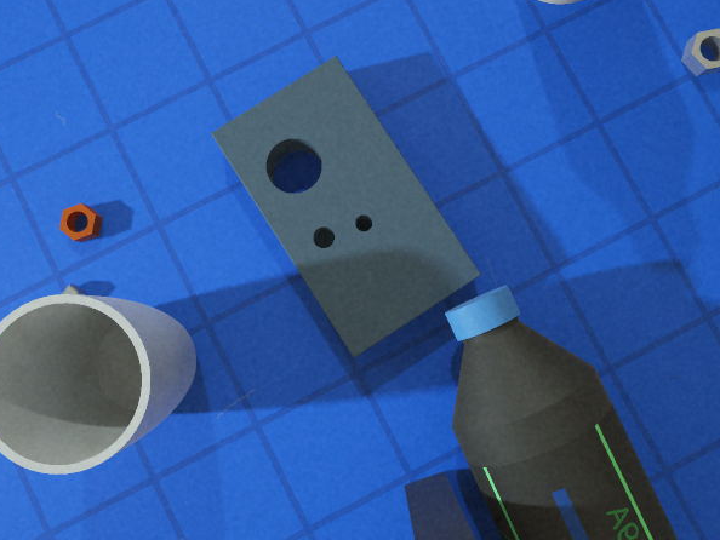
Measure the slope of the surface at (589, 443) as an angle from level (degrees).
Approximately 19 degrees
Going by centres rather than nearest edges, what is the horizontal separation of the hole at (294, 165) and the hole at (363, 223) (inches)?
Approximately 1.7 inches
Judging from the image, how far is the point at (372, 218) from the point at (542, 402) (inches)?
Approximately 4.3 inches
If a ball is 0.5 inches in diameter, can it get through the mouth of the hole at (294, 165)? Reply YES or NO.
YES
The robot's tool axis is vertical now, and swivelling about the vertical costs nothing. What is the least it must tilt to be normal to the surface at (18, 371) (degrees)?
Approximately 89 degrees
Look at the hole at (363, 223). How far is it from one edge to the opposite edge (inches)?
Approximately 0.3 inches
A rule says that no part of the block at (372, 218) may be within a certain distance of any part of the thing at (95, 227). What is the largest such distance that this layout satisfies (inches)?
Approximately 2.7 inches
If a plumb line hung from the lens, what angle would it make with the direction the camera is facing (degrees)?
Approximately 4 degrees
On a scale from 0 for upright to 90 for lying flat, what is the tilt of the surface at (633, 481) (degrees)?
Approximately 49 degrees
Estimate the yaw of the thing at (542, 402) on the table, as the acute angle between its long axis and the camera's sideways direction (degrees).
Approximately 66 degrees
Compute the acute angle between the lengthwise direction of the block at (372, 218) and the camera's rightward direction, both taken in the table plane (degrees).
Approximately 57 degrees
